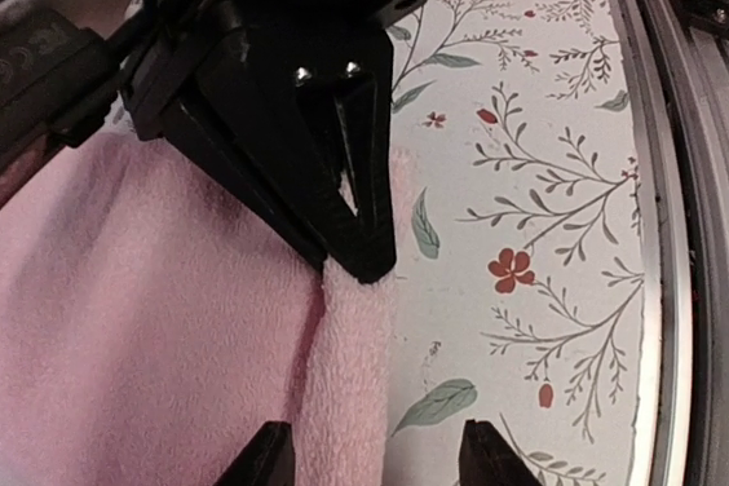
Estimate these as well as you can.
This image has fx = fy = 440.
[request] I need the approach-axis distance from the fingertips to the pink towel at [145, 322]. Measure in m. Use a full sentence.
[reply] Looking down the gripper's axis, the fingertips are behind the pink towel at [145, 322] by 0.054 m.
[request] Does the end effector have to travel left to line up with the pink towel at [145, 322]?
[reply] yes
